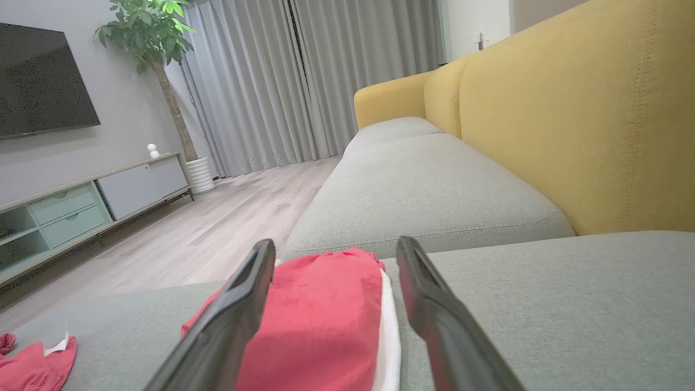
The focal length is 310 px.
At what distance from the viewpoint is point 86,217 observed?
1.889 m

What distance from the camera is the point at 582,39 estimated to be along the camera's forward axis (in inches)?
21.15

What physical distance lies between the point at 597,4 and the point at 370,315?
0.653m

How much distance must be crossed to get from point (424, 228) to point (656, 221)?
341mm

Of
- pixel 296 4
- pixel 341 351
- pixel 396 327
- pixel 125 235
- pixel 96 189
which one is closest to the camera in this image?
pixel 341 351

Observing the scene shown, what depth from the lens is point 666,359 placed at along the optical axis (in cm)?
20.4

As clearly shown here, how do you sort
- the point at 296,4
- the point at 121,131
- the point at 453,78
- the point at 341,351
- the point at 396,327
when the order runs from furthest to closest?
the point at 296,4 → the point at 121,131 → the point at 453,78 → the point at 396,327 → the point at 341,351

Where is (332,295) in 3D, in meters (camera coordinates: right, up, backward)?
(-0.014, -0.092, -0.274)

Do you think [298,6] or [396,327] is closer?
[396,327]

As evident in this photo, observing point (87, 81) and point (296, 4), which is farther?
point (296, 4)

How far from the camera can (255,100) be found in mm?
3697

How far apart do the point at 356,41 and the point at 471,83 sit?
247.9cm

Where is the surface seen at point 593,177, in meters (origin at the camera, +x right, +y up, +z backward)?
(0.407, 0.029, -0.518)

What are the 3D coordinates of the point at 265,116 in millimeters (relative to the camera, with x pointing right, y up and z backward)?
(-989, 952, -3734)

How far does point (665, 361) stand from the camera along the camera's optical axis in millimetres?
203

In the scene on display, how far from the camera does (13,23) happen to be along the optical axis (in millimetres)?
1927

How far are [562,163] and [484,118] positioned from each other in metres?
0.554

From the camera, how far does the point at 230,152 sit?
3894mm

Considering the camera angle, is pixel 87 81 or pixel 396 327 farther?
pixel 87 81

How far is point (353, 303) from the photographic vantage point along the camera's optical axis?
0.260 m

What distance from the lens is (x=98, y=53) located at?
2.574m

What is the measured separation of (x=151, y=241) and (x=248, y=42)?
255.2cm

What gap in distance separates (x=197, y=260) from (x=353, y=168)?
3.303 feet
